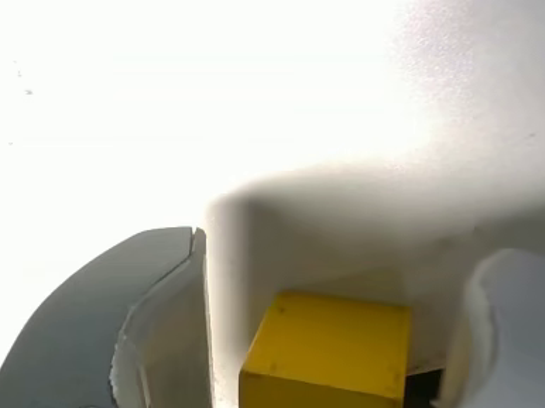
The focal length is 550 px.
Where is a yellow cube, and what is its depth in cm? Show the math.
Pixel: (322, 370)
Opposite edges: (242, 368), (404, 378)
Apparent size = sqrt((404 - 242)^2 + (378 - 368)^2) = 162 px
Actual size ≈ 4.0 cm
Distance = focal length * actual size / apparent size = 550 * 4.0 / 162 = 13.6 cm
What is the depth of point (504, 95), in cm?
12.4
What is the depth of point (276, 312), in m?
0.162
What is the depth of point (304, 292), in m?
0.169
